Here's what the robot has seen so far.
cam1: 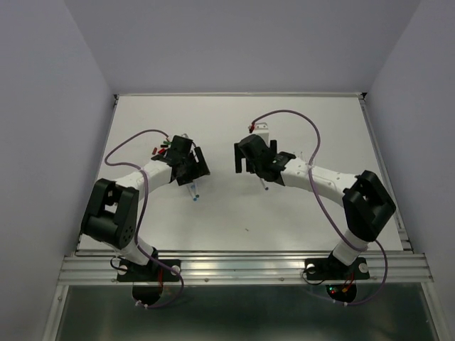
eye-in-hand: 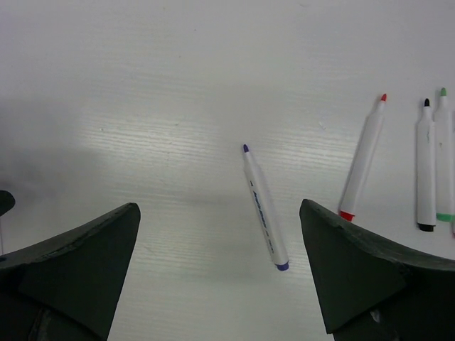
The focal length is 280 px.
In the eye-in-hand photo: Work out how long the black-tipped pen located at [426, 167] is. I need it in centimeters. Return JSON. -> {"result_cm": 11.2}
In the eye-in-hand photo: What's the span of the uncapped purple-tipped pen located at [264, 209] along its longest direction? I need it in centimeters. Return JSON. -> {"result_cm": 11.2}
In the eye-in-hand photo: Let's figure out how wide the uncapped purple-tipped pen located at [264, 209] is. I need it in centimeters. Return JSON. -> {"result_cm": 1.6}
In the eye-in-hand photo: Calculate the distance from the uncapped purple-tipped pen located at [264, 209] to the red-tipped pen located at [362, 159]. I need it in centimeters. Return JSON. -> {"result_cm": 9.3}
